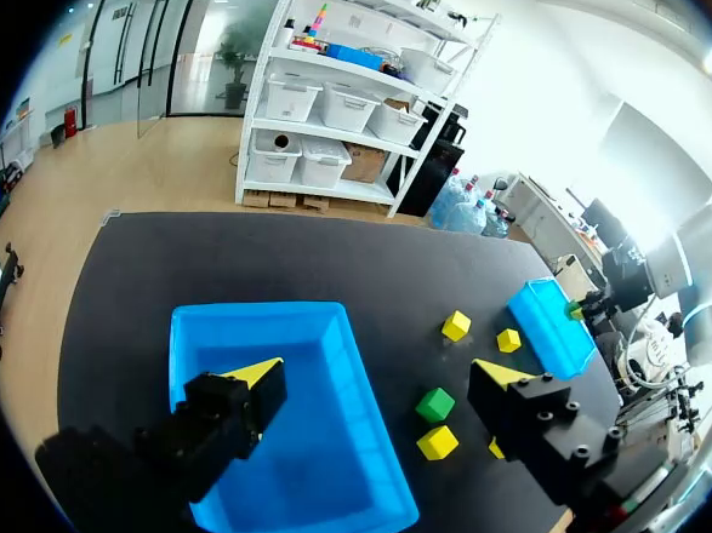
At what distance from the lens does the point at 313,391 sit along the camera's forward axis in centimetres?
24.8

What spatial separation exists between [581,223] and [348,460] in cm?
293.5

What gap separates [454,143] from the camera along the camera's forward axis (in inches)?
64.89

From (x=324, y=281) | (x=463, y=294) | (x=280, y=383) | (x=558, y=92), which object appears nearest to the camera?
(x=280, y=383)

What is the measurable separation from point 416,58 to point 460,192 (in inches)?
42.67

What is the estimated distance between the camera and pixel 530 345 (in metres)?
0.412

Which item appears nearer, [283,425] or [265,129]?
[283,425]

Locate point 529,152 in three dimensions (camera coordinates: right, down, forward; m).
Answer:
(2.084, -1.430, 2.362)

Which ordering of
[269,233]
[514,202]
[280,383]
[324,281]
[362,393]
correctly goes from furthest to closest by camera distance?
[514,202] → [269,233] → [324,281] → [362,393] → [280,383]

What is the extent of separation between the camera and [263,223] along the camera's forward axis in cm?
39.7

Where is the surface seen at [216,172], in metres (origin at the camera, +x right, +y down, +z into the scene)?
(-1.077, -0.713, 1.650)

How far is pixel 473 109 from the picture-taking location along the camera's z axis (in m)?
1.956

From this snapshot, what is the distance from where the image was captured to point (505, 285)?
1.729 ft

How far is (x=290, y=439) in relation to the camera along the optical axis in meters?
0.206

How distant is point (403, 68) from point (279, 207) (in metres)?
1.218

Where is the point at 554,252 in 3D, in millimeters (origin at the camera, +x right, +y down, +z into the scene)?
(2467, -188, 2478)

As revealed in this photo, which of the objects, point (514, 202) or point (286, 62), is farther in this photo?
point (514, 202)

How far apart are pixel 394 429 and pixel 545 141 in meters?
3.521

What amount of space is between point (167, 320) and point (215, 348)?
2.95 inches

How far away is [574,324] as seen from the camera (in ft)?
1.406

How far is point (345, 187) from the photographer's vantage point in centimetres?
172.8

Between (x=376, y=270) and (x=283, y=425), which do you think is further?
(x=376, y=270)

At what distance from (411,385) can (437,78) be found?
157.3 centimetres
